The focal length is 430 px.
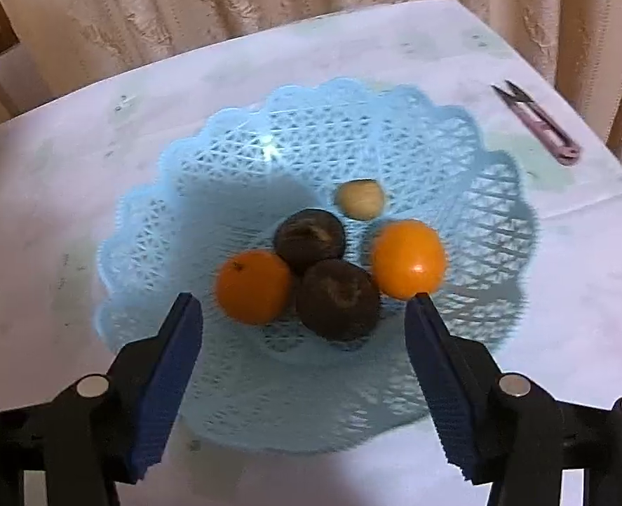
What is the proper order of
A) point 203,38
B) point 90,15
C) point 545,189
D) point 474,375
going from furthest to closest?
point 203,38, point 90,15, point 545,189, point 474,375

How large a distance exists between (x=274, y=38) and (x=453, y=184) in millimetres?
282

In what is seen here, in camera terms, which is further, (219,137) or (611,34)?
(611,34)

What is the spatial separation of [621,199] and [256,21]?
1.725 feet

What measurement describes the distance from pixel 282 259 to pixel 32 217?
270mm

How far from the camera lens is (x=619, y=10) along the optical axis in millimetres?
545

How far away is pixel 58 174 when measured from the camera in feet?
1.203

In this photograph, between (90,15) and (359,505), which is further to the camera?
(90,15)

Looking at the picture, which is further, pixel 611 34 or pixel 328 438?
pixel 611 34

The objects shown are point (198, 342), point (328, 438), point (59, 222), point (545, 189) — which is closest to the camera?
point (198, 342)

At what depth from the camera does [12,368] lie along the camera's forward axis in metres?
0.244

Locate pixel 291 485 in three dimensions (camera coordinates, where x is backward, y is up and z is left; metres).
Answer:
(-0.177, -0.107, 0.008)

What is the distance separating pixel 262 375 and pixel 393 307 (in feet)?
0.241

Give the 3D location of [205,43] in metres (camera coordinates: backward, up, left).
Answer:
(-0.670, 0.361, 0.184)

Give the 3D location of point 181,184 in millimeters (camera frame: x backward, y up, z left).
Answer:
(-254, 41, 79)

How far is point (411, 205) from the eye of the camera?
24.4 cm

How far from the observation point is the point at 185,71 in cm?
40.6

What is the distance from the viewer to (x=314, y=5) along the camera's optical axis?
0.605 m

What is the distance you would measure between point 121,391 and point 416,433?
14.2cm

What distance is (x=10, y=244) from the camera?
32.3 centimetres

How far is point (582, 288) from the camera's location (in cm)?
19.8

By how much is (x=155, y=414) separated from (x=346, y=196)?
0.606ft

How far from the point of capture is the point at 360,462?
0.178 metres
